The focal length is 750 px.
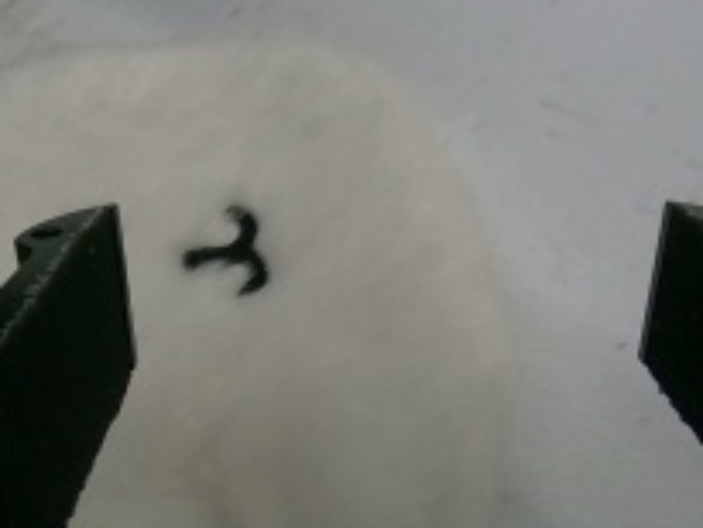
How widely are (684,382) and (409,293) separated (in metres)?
0.072

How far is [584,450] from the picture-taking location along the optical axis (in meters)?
0.143

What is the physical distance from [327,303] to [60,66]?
11.6 centimetres

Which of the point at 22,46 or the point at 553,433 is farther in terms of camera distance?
the point at 22,46

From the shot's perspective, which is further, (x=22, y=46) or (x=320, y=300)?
(x=22, y=46)

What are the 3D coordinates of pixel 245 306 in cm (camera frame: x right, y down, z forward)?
(-2.4, 1.0, 16.5)

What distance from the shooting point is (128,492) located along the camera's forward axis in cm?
14.2

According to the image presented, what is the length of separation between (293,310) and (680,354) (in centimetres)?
8.4

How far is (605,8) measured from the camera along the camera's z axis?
0.717ft

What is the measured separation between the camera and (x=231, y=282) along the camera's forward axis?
16.9cm

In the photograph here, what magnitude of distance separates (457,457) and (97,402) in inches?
2.91

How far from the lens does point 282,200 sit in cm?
18.3

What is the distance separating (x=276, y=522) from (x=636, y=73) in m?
0.149

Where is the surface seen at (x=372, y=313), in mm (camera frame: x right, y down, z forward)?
(4, 11, 163)

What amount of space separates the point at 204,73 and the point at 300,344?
0.307ft

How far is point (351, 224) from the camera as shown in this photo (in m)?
0.178

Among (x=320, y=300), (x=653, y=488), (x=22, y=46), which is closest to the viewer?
(x=653, y=488)

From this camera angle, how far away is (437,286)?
166mm

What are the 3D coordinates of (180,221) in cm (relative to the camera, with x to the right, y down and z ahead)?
(-4.2, -1.0, 18.1)

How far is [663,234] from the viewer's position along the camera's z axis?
108mm

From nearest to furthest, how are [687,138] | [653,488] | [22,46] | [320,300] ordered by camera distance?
[653,488]
[320,300]
[687,138]
[22,46]

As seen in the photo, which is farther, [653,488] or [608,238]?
[608,238]

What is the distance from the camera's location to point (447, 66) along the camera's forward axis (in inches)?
8.18
